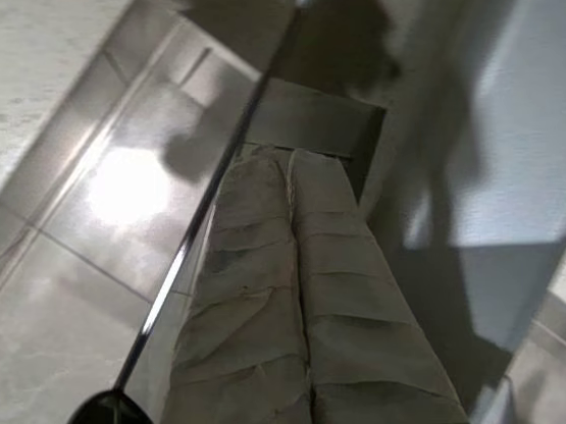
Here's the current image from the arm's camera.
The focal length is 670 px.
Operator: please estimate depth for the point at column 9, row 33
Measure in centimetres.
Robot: 36.1 centimetres
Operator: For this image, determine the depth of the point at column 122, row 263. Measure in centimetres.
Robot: 118.2 centimetres
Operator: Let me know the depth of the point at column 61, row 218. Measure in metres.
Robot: 1.151 metres
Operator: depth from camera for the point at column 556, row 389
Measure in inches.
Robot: 53.5 inches
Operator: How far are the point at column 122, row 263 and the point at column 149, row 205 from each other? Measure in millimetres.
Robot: 118 millimetres
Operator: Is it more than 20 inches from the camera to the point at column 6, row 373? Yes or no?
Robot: yes
